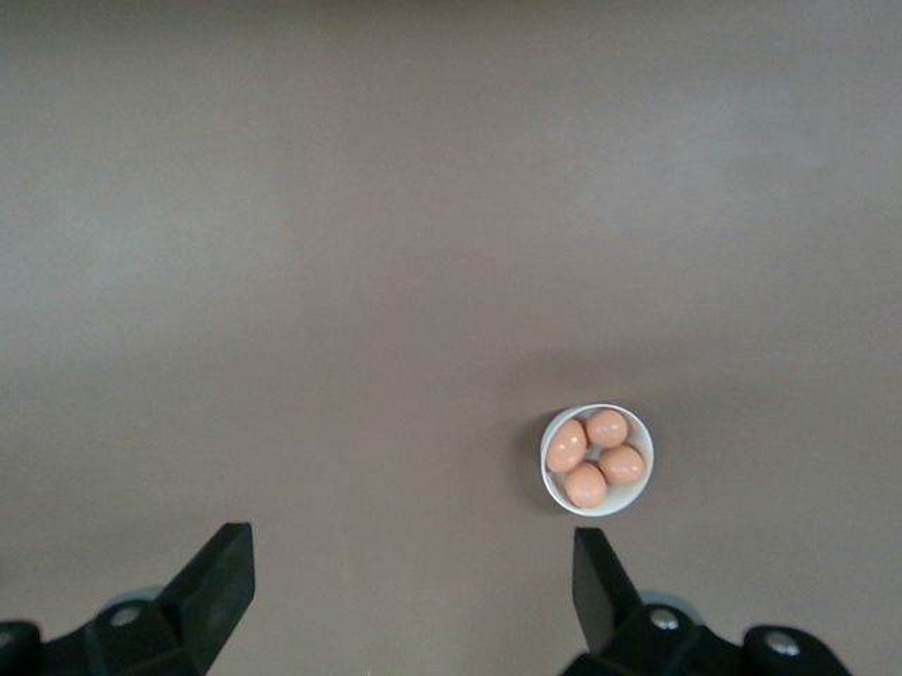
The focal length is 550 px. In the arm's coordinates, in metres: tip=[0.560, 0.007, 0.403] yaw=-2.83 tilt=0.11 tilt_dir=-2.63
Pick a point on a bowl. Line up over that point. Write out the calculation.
Bowl: pixel (548, 485)
Spot straight below the gripper: (397, 362)
Error right in the picture ≈ 0.155 m
Error up in the picture ≈ -0.132 m
Picture right, in the arm's axes = (cos(yaw), sin(yaw)) = (cos(-2.83), sin(-2.83)) = (-0.952, -0.307)
Picture up, in the arm's axes = (-sin(yaw), cos(yaw)) = (0.307, -0.952)
Move = error right × picture right + error up × picture up = 0.155 × (-0.952, -0.307) + (-0.132) × (0.307, -0.952) = (-0.188, 0.078) m
New position = tip + move = (0.560, 0.007) + (-0.188, 0.078) = (0.372, 0.085) m
Distance to move = √((-0.188)² + 0.078²) = 0.204 m
Already lined up (within 0.02 m)? 0.204 ≥ 0.02, so no
